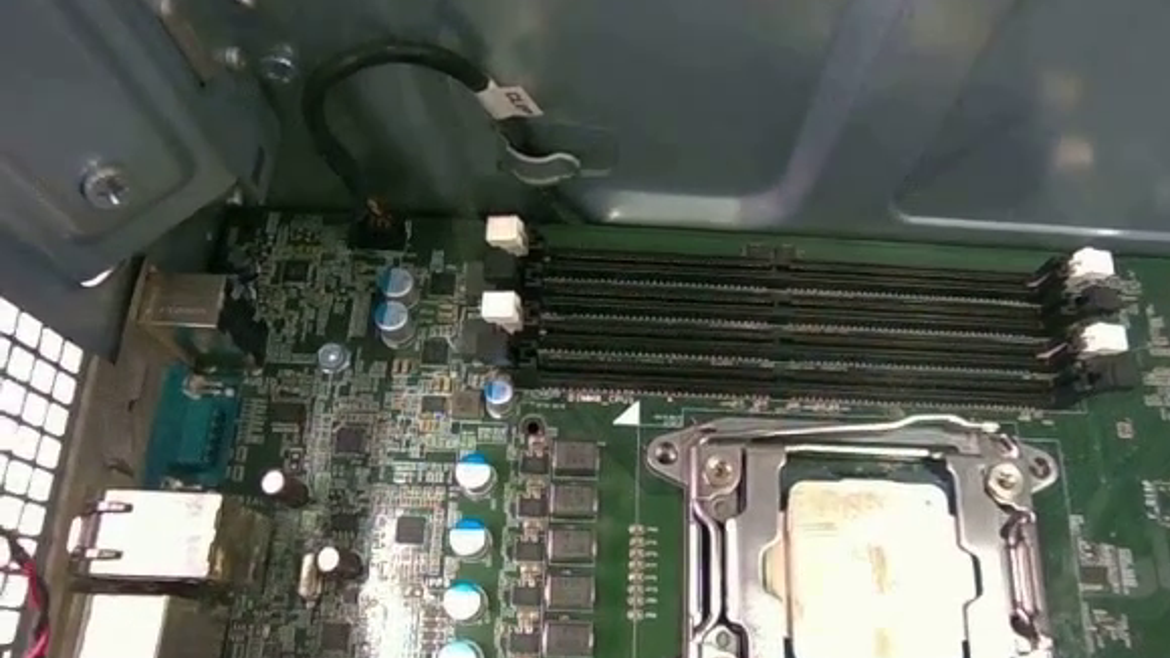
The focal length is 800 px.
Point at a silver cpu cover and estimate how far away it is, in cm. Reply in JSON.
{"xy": [868, 582], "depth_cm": 18.0}
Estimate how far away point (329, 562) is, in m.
0.170
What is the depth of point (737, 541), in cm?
18.3
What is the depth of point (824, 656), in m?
0.174
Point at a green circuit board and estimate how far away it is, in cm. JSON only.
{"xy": [1166, 507], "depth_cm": 19.9}
